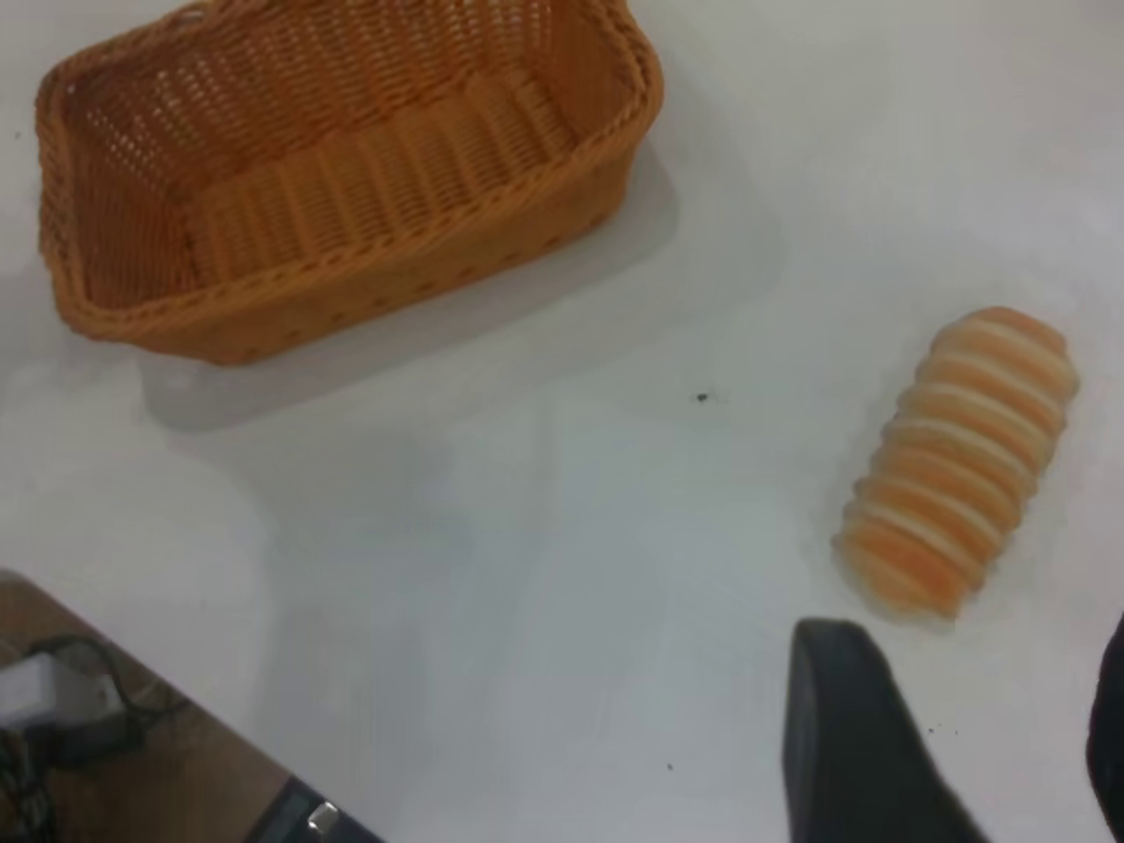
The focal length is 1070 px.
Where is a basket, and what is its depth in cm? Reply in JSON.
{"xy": [274, 174], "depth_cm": 60.8}
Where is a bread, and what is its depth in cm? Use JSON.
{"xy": [970, 439], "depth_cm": 43.3}
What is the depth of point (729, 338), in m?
0.524
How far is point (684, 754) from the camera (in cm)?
43.2
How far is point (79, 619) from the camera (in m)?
0.508
